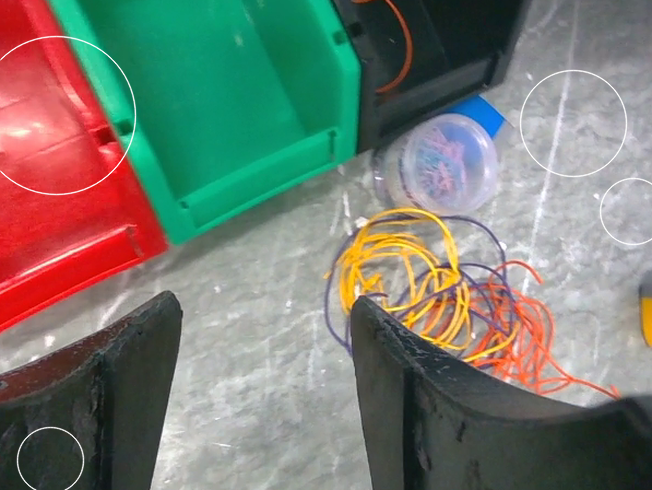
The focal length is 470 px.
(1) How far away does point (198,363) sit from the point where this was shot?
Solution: roughly 0.28 meters
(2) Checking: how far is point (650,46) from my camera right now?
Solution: roughly 0.41 meters
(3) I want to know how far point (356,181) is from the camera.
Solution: roughly 0.32 meters
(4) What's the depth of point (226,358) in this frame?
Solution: roughly 0.29 meters
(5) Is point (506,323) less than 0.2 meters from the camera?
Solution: no
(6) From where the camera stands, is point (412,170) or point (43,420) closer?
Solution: point (43,420)
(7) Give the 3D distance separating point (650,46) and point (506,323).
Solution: roughly 0.26 meters
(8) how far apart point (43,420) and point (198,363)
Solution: roughly 0.23 meters
